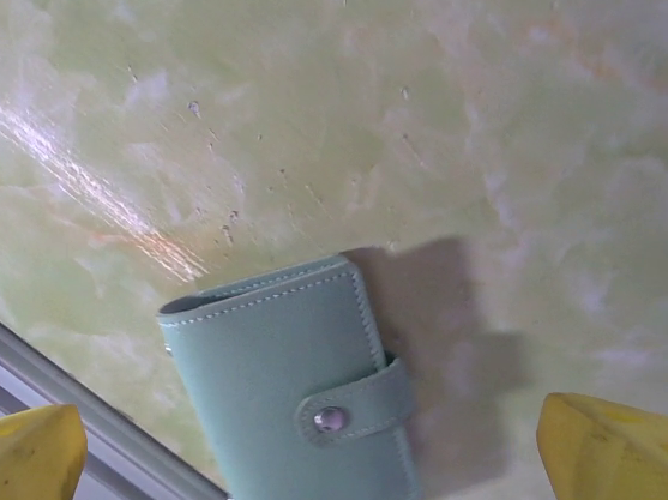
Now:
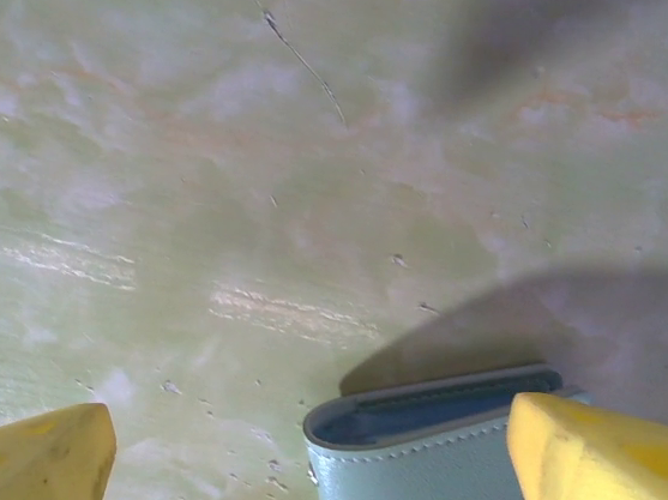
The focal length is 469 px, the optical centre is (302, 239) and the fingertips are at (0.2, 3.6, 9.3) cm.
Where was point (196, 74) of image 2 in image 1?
out of view
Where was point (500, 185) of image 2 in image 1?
[495, 73]
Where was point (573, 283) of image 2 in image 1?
[510, 175]
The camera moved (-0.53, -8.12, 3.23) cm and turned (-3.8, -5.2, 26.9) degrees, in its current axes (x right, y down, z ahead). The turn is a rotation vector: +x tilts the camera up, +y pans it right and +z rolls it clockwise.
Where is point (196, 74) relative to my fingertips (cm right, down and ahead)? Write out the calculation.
Same point in image 1: out of view, so can't triangulate
Estimated depth ≈ 10.8 cm
Right of the camera = (x - centre x) × depth / focal length = (196 - 302) × 10.8 / 469 = -2.4 cm
Down from the camera = (y - centre y) × depth / focal length = (74 - 239) × 10.8 / 469 = -3.8 cm
Offset = (right, down, depth) - fingertips = (-2.4, -3.8, 10.8) - (0.2, 3.6, 9.3) = (-2.6, -7.4, 1.5) cm
Between the fingers? no
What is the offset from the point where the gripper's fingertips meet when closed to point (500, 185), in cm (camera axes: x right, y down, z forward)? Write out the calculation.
Same point in image 1: (495, 73)
Lens distortion: small
Without the rotation = (495, 73) rotated by (3.8, 5.2, -26.9) degrees = (441, -54)
Shift in y = -54 - 185 = -239 px
Pixels from centre = -54 - 239 = -293 px
Depth = (focal length × move down - pixels from centre × move ahead) / shift = (469 × (-8.12) - (-293) × 3.23) / (-239) = (-3808.28 - (-946.39)) / (-239) = -2861.89 / (-239) = 12.0 cm
Right of the camera = (x - centre x) × depth / focal length = (500 - 302) × 12.0 / 469 = 5.1 cm
Down from the camera = (y - centre y) × depth / focal length = (185 - 239) × 12.0 / 469 = -1.4 cm
Offset = (right, down, depth) - fingertips = (5.1, -1.4, 12.0) - (0.2, 3.6, 9.3) = (4.9, -5.0, 2.7) cm
Between the fingers? no
